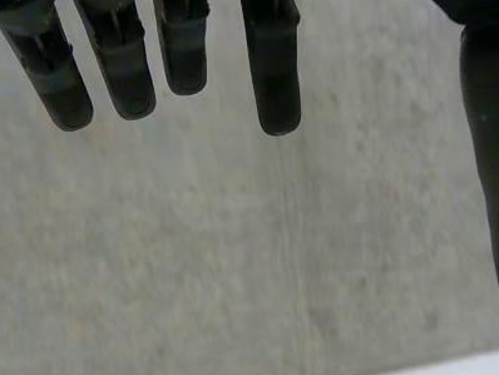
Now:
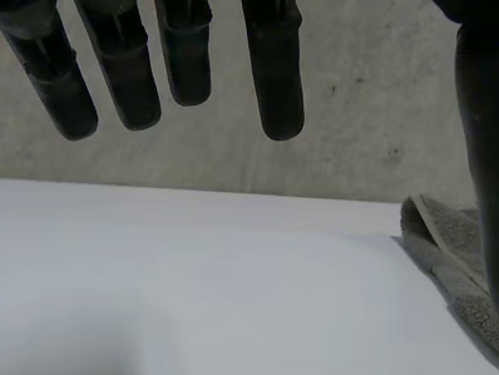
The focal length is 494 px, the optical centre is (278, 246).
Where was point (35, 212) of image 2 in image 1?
out of view
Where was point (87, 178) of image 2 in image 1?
out of view
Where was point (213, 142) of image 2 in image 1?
[270, 354]
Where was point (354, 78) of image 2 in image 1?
[379, 267]
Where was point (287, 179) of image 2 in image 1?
[342, 367]
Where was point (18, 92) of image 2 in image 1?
[102, 358]
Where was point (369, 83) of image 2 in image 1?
[393, 267]
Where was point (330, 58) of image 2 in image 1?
[354, 257]
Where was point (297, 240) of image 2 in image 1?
out of view
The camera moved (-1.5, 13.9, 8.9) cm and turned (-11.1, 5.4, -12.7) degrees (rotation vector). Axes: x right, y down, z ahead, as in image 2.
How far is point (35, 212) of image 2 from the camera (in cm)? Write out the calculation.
Same point in image 1: out of view, so can't triangulate
Depth ≈ 49.7 cm
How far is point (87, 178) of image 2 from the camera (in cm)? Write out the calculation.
Same point in image 1: out of view, so can't triangulate
Depth ≈ 60.9 cm
